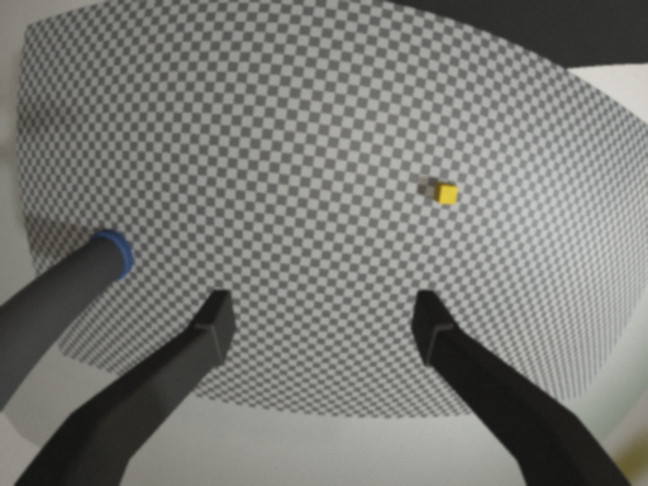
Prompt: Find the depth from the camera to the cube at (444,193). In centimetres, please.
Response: About 39.1 cm.

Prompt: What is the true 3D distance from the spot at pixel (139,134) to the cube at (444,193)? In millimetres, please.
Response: I'd say 436 mm.

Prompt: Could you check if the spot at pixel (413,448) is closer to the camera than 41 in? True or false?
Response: false

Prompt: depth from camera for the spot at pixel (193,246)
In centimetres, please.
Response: That's 44.4 cm.

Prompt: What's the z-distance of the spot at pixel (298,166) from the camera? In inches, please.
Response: Roughly 15.9 in from the viewpoint.

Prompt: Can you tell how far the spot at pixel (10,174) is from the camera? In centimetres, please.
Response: Roughly 122.1 cm.

